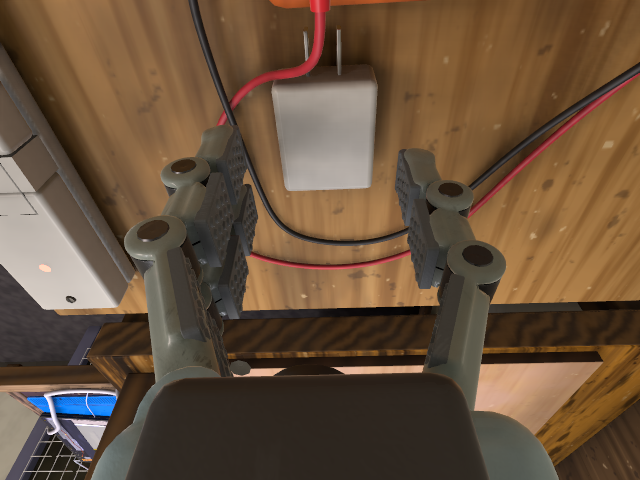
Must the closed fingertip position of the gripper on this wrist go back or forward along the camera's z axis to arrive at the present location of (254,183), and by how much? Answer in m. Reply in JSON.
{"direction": "forward", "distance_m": 0.056}

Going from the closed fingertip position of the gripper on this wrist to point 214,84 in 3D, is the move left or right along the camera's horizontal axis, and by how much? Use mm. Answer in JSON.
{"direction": "left", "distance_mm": 46}

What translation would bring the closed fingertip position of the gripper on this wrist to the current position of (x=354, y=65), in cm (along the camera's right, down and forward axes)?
(1.4, -5.3, 1.4)

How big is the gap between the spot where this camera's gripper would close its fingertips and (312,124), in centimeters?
2.9

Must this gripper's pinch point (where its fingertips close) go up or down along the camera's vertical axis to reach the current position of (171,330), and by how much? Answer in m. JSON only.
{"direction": "down", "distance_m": 0.040}

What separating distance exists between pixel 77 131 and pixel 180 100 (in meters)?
0.058

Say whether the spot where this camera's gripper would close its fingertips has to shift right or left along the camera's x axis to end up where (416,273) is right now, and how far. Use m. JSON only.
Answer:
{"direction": "right", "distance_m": 0.029}

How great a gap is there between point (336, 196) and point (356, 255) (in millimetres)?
50

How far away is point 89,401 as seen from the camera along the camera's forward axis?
58.8 centimetres

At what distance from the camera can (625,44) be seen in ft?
0.508

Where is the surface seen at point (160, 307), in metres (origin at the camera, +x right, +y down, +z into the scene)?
(-0.034, 0.014, 0.078)

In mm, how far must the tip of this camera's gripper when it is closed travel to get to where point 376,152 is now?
59

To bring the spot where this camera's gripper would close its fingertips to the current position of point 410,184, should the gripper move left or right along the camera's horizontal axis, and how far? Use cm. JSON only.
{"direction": "right", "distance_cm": 3.0}

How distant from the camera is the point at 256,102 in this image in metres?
0.173

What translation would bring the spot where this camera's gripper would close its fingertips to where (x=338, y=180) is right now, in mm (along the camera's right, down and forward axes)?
(8, -6, 31)

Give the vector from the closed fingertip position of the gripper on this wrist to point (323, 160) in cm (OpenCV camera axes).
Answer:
(0.1, -1.4, 2.3)

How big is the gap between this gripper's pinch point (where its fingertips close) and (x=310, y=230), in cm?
8.5

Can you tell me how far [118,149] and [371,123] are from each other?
13.1 cm

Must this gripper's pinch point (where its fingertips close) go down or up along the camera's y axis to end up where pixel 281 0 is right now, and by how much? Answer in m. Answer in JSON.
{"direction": "up", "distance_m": 0.056}

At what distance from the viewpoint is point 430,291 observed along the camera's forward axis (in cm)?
26.8
